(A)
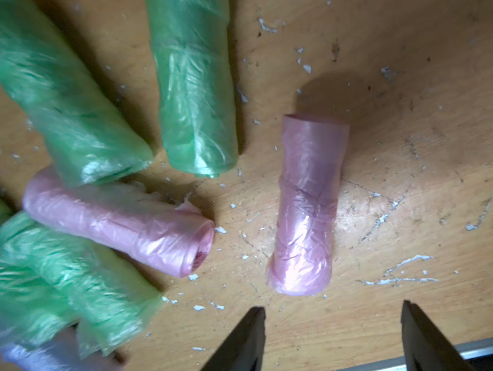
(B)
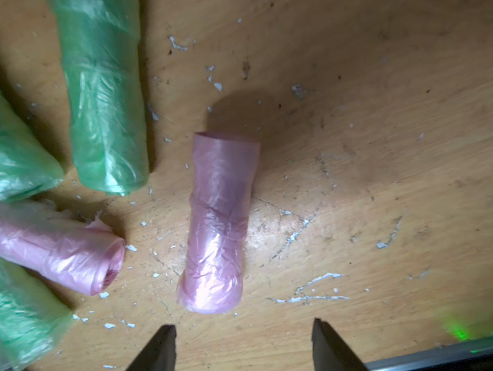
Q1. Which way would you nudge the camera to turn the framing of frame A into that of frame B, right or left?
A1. right

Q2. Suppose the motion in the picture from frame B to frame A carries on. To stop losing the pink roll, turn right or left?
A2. right

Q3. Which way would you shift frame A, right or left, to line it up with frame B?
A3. left

